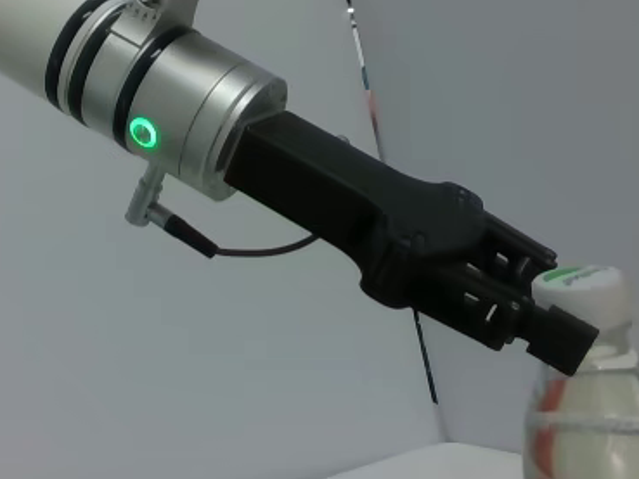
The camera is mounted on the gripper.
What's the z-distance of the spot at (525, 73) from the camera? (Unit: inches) 31.3 inches
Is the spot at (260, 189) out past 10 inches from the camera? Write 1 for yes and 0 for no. 1
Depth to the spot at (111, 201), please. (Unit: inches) 34.6 inches
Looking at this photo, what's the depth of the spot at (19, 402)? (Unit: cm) 84.3 centimeters
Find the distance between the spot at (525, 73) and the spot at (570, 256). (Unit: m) 0.141 meters
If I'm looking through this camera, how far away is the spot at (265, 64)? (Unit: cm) 94.1 centimeters
